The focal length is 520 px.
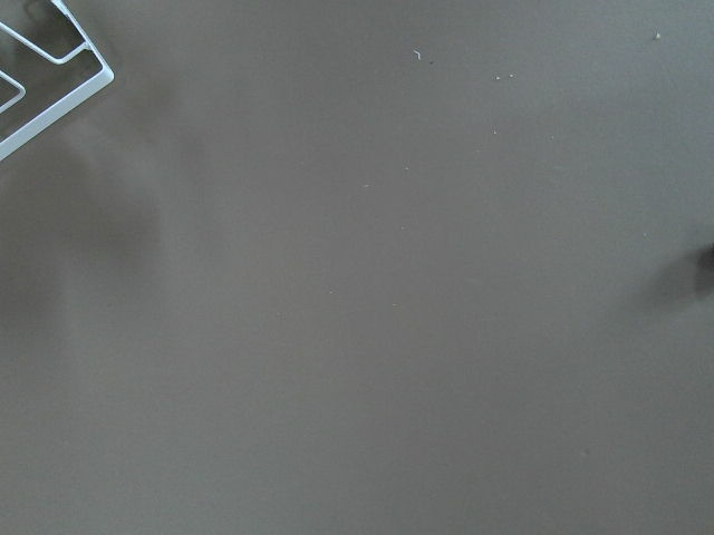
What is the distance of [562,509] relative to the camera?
1.125ft

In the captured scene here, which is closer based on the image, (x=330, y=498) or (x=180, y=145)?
(x=330, y=498)

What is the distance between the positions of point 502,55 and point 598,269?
170 millimetres

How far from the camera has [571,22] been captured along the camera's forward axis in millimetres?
382

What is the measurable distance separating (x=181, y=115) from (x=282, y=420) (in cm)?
23.3

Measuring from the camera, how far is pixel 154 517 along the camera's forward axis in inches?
13.75

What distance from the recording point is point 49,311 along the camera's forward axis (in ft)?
1.205

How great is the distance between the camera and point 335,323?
0.361m

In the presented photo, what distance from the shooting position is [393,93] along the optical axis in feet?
1.245

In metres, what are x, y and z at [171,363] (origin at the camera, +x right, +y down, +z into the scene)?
(-0.129, 0.065, 0.361)

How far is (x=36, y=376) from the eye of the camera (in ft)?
1.189

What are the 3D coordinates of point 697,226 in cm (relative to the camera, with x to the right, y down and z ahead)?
(23.8, -3.1, 36.2)

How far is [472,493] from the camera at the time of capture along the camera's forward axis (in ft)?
1.134

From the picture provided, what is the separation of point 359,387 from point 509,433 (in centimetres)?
10.5

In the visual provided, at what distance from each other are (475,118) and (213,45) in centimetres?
20.2

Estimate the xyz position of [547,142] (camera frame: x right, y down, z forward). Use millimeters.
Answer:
(136, -92, 372)

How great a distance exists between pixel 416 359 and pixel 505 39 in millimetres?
243

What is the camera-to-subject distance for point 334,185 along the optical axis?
0.373 meters

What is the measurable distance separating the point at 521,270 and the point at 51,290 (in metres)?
0.333

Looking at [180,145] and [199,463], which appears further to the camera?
[180,145]

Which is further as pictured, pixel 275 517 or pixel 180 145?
pixel 180 145
